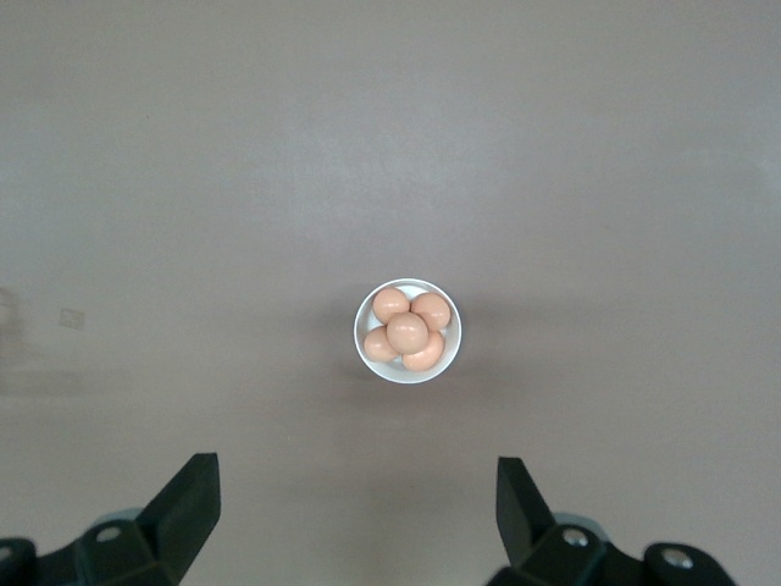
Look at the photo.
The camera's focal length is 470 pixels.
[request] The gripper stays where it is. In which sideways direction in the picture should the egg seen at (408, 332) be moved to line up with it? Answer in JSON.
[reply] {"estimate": "left"}
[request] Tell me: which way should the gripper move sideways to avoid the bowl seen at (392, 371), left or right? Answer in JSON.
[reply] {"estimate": "left"}
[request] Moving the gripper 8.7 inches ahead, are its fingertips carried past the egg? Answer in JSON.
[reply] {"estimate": false}
